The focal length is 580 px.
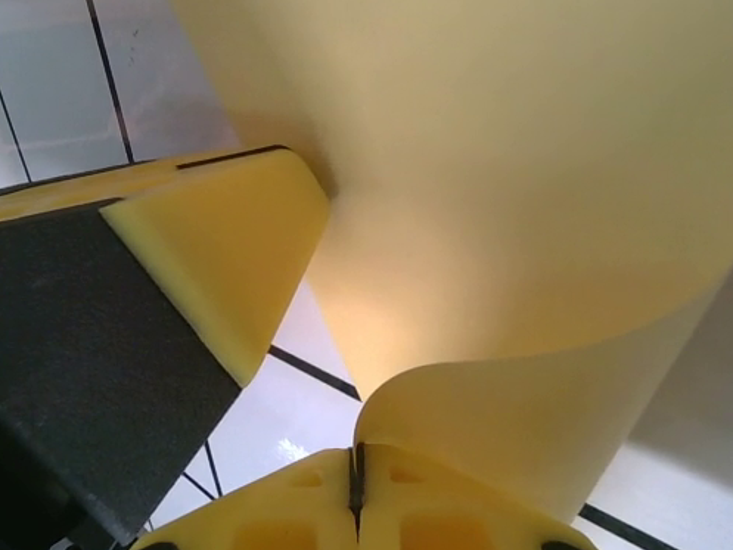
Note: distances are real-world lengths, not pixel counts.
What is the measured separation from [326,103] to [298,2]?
0.02 meters

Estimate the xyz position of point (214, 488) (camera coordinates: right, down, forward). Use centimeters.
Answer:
(-6.2, 8.7, 23.6)

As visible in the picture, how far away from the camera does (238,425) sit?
0.636 feet

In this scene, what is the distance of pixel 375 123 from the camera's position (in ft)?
0.32

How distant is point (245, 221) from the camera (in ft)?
0.30

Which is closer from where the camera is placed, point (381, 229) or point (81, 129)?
point (381, 229)

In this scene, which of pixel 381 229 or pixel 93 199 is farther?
pixel 381 229

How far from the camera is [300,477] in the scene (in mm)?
81

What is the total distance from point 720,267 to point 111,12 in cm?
14.6

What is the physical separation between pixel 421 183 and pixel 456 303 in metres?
0.02

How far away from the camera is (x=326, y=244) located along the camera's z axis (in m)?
0.12

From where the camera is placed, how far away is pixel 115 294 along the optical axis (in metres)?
0.08

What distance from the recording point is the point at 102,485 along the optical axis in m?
0.09

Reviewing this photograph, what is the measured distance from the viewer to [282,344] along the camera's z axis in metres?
0.15

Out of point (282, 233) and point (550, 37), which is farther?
point (282, 233)

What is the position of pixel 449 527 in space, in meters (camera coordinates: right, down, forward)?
(0.010, 0.031, 0.071)

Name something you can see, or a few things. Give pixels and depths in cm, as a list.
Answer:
- paper (508, 127): 8.2 cm

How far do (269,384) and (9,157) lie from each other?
6.82 inches
